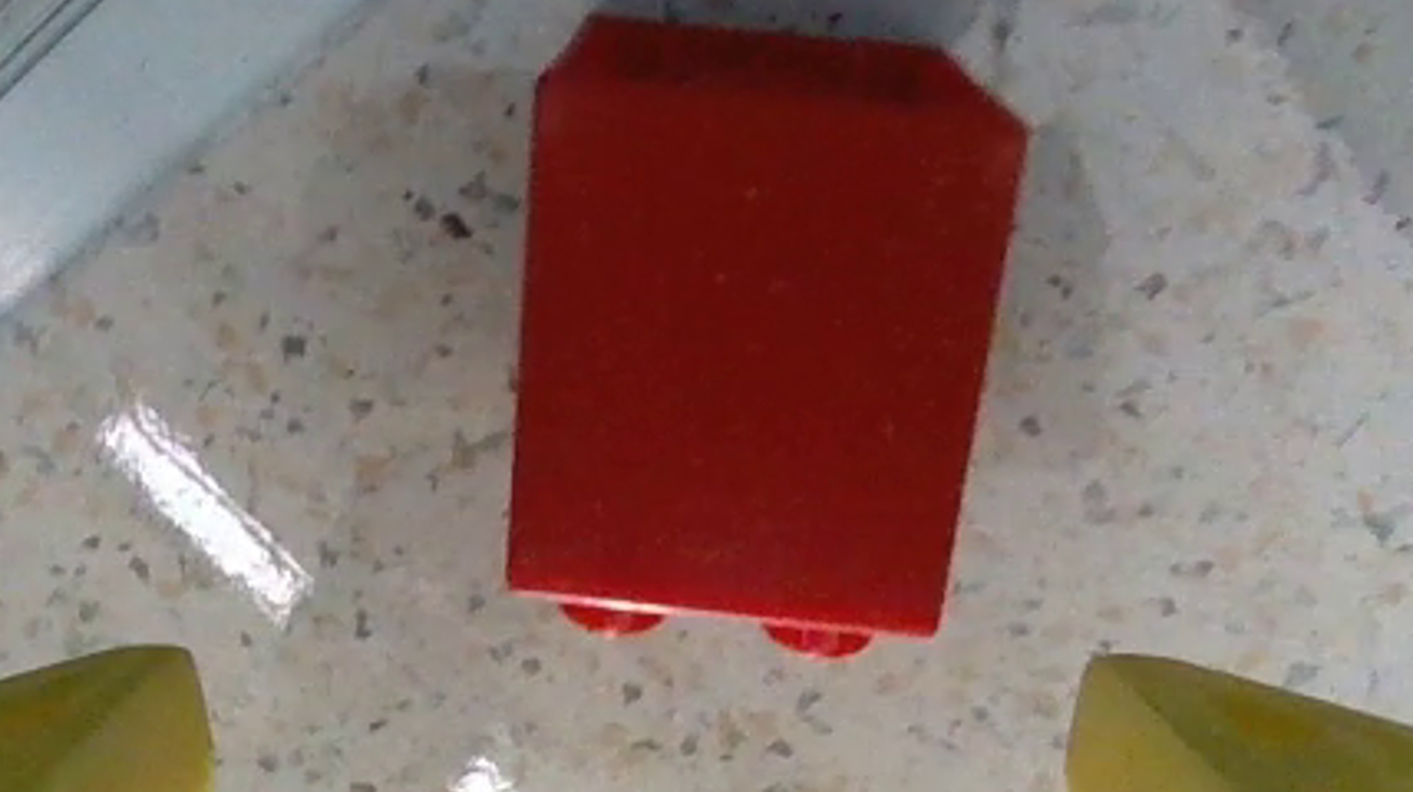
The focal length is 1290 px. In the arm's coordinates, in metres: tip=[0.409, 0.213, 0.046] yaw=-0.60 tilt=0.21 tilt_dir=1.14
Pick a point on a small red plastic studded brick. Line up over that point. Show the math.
Small red plastic studded brick: at (767, 212)
Where the gripper would land: (639, 645)
Error right in the picture: about 0.009 m
Error up in the picture: about 0.035 m
Picture right, in the arm's axes = (cos(yaw), sin(yaw)) = (cos(-0.60), sin(-0.60)) = (0.825, -0.565)
Picture up, in the arm's axes = (-sin(yaw), cos(yaw)) = (0.565, 0.825)
Move = error right * picture right + error up * picture up = 0.009 * (0.825, -0.565) + 0.035 * (0.565, 0.825) = (0.027, 0.024) m
New position = tip + move = (0.409, 0.213) + (0.027, 0.024) = (0.436, 0.237) m
Length of the move = sqrt(0.027^2 + 0.024^2) = 0.036 m
Lined up before the move (within 0.02 m)? 0.036 >= 0.02, so no
